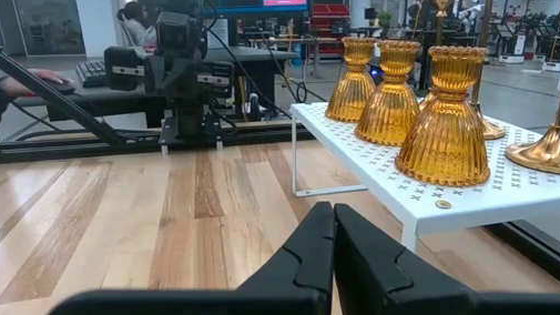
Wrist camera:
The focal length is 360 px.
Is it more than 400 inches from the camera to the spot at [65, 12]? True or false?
False.
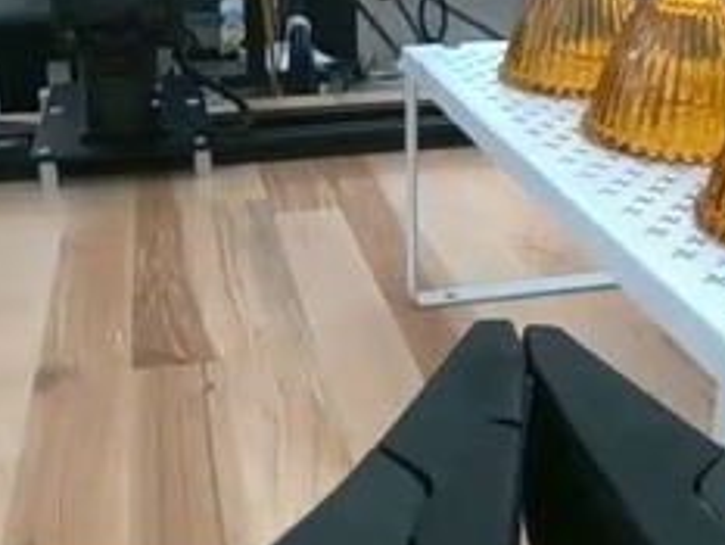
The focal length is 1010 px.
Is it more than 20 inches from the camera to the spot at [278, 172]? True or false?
True.
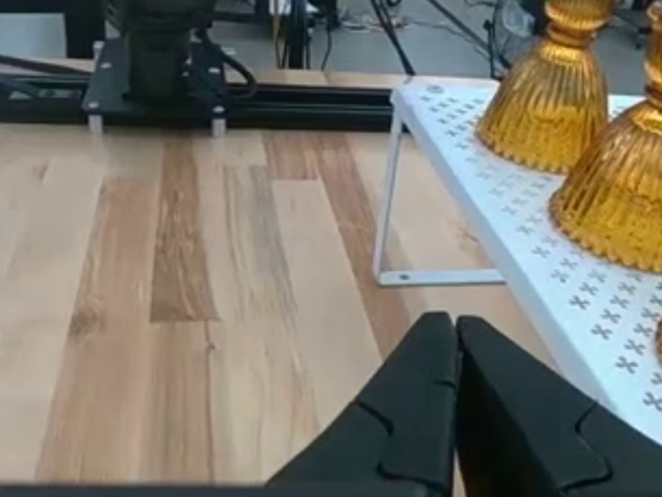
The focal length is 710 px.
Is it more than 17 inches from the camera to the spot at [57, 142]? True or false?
True.
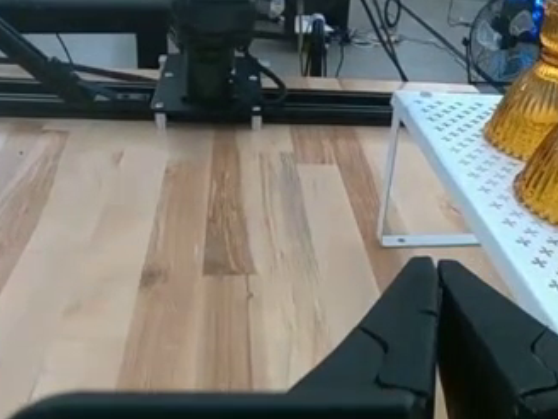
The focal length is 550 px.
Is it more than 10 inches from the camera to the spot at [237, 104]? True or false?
True.
